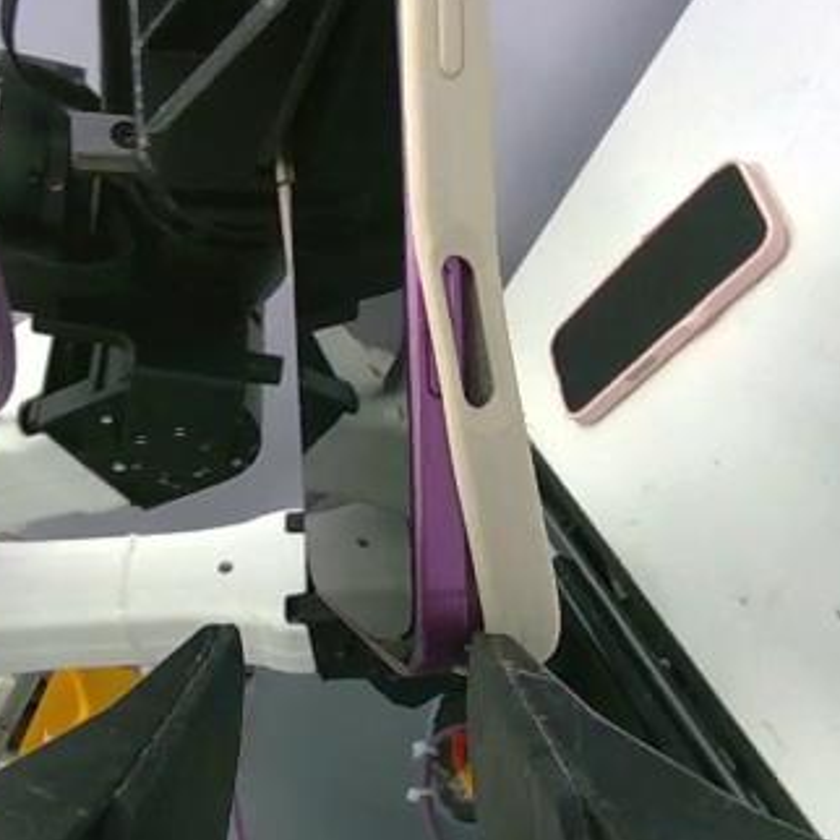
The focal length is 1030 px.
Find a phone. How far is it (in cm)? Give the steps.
Pixel: (721, 241)
Opposite edges: (561, 393), (771, 193)
Apparent span = sqrt((771 - 561)**2 + (393 - 193)**2) = 290 px
Actual span ~ 15.1 cm
Depth = focal length * actual span / apparent span = 1030 * 15.1 / 290 = 53.6 cm
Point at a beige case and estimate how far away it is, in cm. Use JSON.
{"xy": [460, 173], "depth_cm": 13.2}
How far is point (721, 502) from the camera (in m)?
0.479
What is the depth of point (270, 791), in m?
0.761
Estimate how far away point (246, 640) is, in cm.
46.9
